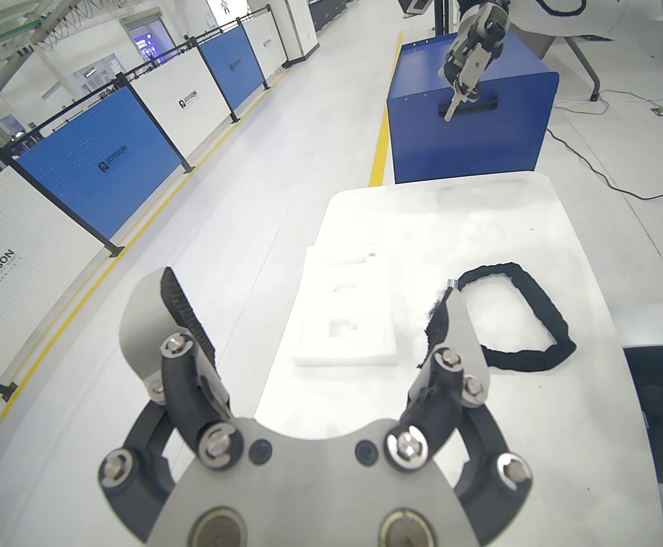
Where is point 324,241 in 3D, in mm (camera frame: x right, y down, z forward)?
(21, -105, 712)

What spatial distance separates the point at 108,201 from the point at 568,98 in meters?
4.265

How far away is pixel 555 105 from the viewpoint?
178.1cm

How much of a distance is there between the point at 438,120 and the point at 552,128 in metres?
1.786

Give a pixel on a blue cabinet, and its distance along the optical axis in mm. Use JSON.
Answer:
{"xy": [466, 129], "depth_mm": 659}

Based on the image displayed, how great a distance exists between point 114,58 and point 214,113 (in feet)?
5.716

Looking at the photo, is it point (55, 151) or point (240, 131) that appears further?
point (240, 131)

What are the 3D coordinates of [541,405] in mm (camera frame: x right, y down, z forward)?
(333, 190, 345)

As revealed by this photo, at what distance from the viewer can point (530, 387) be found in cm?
36.3

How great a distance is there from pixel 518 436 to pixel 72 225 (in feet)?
10.566

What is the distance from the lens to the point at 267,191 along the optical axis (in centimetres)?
224.8

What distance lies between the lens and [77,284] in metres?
2.291

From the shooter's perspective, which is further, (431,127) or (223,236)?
(223,236)

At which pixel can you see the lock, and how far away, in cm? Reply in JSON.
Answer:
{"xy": [524, 321], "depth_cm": 42.4}

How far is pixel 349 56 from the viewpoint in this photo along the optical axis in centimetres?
419.7

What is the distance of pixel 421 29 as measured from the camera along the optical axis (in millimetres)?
3931

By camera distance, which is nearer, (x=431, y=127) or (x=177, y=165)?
(x=431, y=127)

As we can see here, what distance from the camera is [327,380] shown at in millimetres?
468

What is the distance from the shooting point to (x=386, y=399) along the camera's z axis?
0.419 metres
